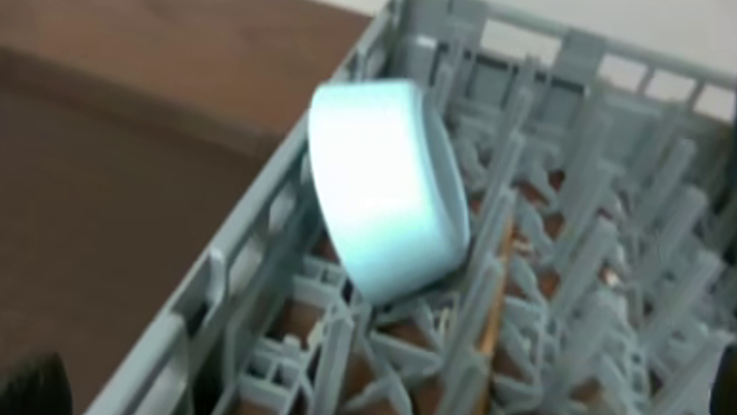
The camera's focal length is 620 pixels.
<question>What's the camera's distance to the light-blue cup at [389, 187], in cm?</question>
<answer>Roughly 27.0 cm.</answer>
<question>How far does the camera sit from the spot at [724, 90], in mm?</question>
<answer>Roughly 475 mm.</answer>
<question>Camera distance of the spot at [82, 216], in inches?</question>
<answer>Roughly 14.6 in.</answer>
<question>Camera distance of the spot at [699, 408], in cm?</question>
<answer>Roughly 9.1 cm.</answer>
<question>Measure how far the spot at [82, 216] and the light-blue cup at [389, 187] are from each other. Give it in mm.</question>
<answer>Roughly 204 mm.</answer>
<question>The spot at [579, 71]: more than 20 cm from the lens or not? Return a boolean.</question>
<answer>True</answer>
